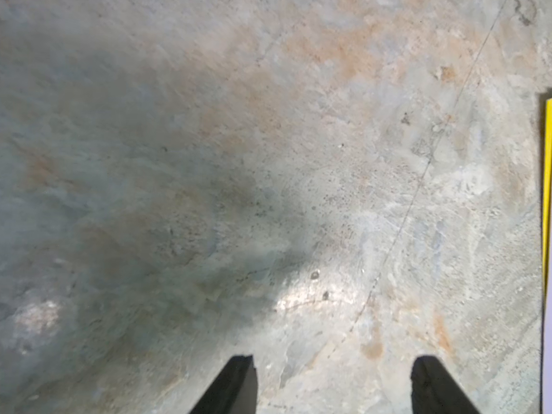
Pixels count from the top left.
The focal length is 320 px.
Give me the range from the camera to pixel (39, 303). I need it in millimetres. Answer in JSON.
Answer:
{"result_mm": 110}
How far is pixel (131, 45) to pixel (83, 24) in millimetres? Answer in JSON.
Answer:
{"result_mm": 12}
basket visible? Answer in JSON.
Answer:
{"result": false}
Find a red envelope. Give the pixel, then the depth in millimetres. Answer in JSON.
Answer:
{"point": null, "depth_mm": null}
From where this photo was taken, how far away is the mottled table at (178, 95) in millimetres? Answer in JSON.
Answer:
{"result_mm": 108}
